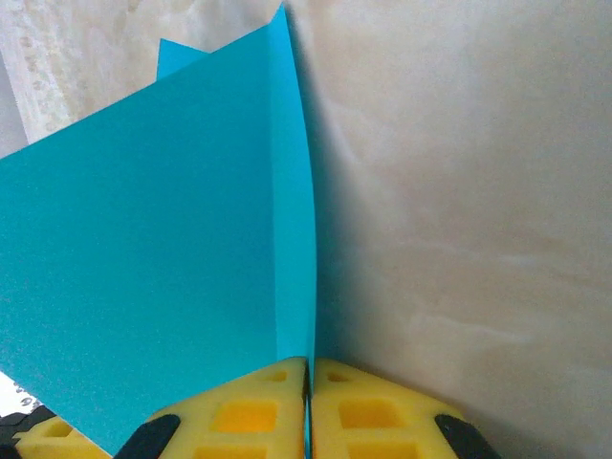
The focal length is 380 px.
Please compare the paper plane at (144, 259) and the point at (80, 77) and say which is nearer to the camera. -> the paper plane at (144, 259)
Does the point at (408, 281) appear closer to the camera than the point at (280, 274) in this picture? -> yes
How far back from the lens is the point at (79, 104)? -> 232 mm
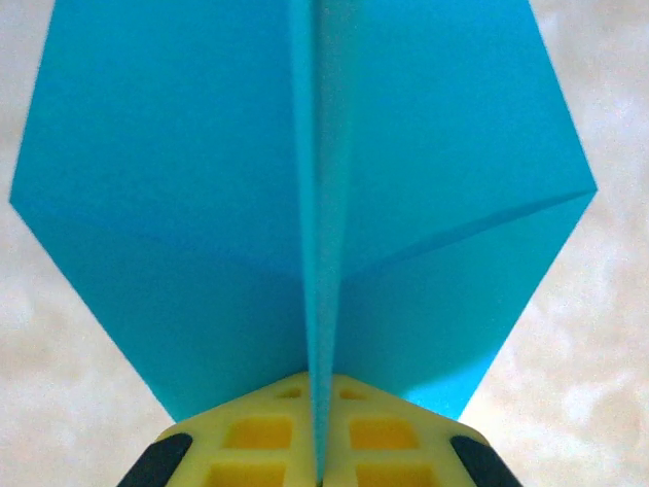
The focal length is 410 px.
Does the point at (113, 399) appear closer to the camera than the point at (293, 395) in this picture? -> no
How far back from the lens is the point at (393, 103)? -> 80 mm
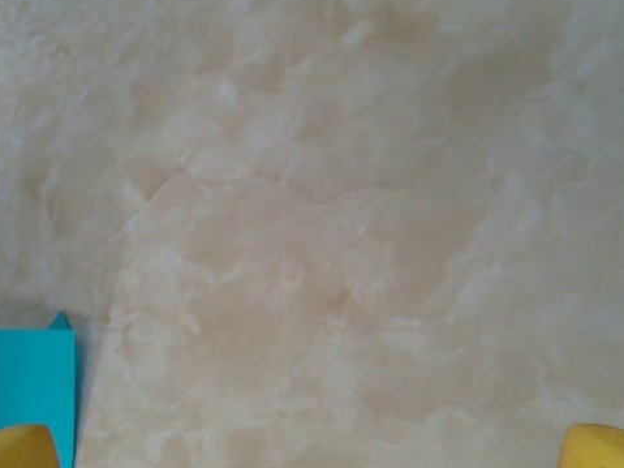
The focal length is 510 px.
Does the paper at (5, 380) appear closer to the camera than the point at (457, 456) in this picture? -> no
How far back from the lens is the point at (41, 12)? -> 422 mm
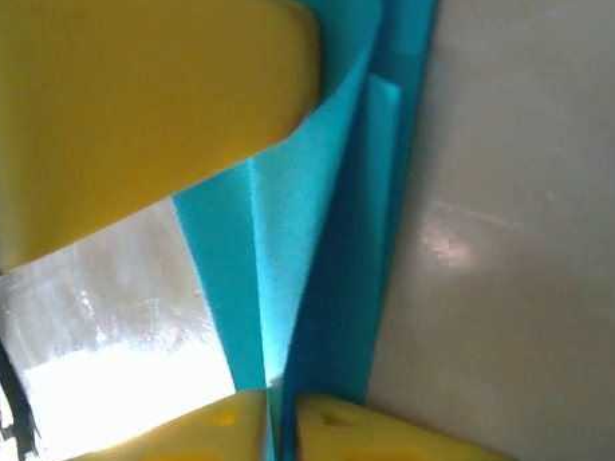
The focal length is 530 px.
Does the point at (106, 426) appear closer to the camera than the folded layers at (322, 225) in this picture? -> no
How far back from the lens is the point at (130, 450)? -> 69 mm
